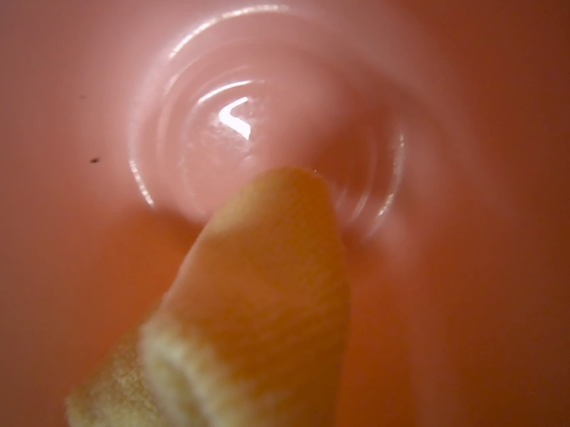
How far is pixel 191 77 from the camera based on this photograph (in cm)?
8.8

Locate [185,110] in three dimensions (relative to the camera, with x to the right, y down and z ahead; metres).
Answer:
(-0.040, -0.039, 0.092)

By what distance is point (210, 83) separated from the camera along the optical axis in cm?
8.9

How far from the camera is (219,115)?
9.3 centimetres

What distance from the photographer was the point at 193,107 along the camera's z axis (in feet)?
0.302

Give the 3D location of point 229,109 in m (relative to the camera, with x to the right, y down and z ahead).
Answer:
(-0.022, -0.038, 0.093)

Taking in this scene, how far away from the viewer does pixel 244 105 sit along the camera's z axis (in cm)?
9.2

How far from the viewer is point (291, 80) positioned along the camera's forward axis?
0.296ft

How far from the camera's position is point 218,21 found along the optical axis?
81 millimetres

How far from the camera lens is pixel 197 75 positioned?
0.088 m

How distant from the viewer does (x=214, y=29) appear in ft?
0.269
